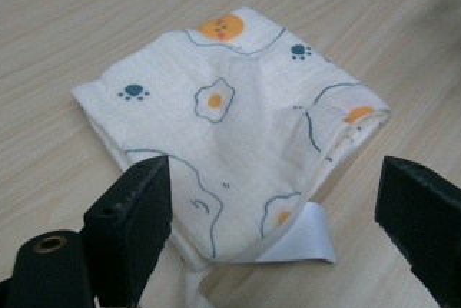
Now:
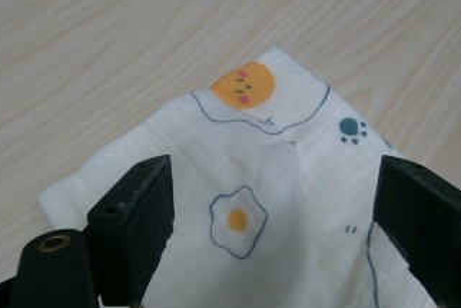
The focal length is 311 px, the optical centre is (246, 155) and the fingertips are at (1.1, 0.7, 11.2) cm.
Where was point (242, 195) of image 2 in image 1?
[218, 84]
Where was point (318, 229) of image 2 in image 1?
[274, 107]
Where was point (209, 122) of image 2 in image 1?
[195, 45]
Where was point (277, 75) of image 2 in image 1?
[246, 21]
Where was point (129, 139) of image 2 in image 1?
[137, 55]
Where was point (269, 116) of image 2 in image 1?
[240, 45]
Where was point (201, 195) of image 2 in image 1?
[188, 87]
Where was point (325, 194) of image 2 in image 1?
[279, 87]
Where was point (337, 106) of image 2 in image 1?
[289, 38]
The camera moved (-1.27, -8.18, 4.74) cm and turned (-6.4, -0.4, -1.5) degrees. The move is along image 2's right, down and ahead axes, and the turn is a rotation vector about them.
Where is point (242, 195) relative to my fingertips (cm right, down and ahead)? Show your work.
Same point in image 1: (218, 84)
Lens distortion: small
Corrected for the turn = (218, 84) rotated by (6.4, 0.4, 1.5) degrees = (222, 46)
Shift in y = 46 − 195 = -149 px
Pixels from centre = 46 − 155 = -109 px
Depth = (focal length × move down − pixels from centre × move ahead) ÷ shift = (311 × (-8.18) − (-109) × 4.74) ÷ (-149) = (-2543.98 − (-516.66)) ÷ (-149) = -2027.32 ÷ (-149) = 13.6 cm
Right of the camera = (x − centre x) × depth ÷ focal length = (242 − 246) × 13.6 ÷ 311 = -0.2 cm
Down from the camera = (y − centre y) × depth ÷ focal length = (195 − 155) × 13.6 ÷ 311 = 1.7 cm
From the fingertips = (right, down, depth) − fingertips = (-0.2, 1.7, 13.6) − (1.1, 0.7, 11.2) = (-1.3, 1.0, 2.4) cm
If I closed now, would that point be between the fingertips? no
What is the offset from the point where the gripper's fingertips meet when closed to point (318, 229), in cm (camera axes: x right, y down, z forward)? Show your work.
Same point in image 1: (274, 107)
Lens distortion: small
Corrected for the turn = (274, 107) rotated by (6.4, 0.4, 1.5) degrees = (279, 71)
Shift in y = 71 − 229 = -158 px
Pixels from centre = 71 − 155 = -84 px
Depth = (focal length × move down − pixels from centre × move ahead) ÷ shift = (311 × (-8.18) − (-84) × 4.74) ÷ (-158) = (-2543.98 − (-398.16)) ÷ (-158) = -2145.82 ÷ (-158) = 13.6 cm
Right of the camera = (x − centre x) × depth ÷ focal length = (318 − 246) × 13.6 ÷ 311 = 3.1 cm
Down from the camera = (y − centre y) × depth ÷ focal length = (229 − 155) × 13.6 ÷ 311 = 3.2 cm
From the fingertips = (right, down, depth) − fingertips = (3.1, 3.2, 13.6) − (1.1, 0.7, 11.2) = (2.0, 2.5, 2.4) cm
If I closed now, would that point be between the fingertips? no
